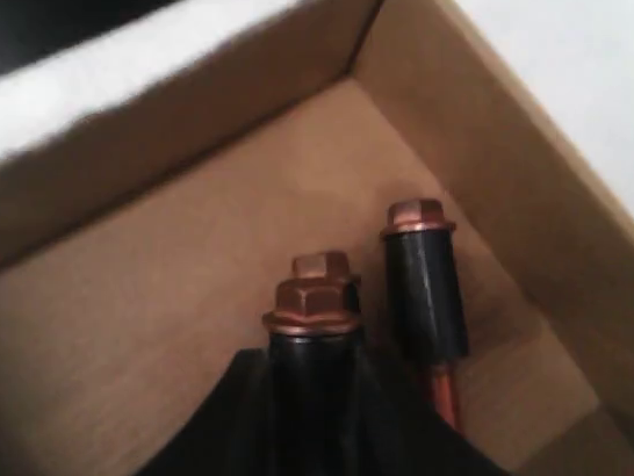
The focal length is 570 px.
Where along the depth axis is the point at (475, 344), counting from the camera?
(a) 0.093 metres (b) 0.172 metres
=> b
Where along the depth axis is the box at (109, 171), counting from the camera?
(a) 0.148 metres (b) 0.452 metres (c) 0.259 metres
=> a
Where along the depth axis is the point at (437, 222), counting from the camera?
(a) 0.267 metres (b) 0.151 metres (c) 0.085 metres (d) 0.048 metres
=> b
